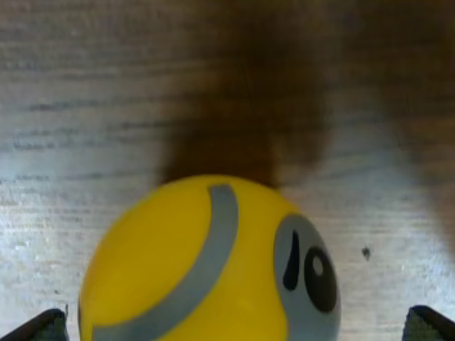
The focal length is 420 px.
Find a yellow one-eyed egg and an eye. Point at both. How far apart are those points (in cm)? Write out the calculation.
Yellow one-eyed egg: at (209, 295), depth ≈ 7.2 cm
Eye: at (319, 272), depth ≈ 8.3 cm
Difference in the image plane ≈ 2.1 cm
Depth difference = 8.3 − 7.2 = 1.1 cm
Total distance = √(difference in the image plane² + depth difference²) = √(2.1² + 1.1²) = 2.4 cm
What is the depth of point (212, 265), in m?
0.074
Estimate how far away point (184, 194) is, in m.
0.085
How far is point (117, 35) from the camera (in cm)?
9.5
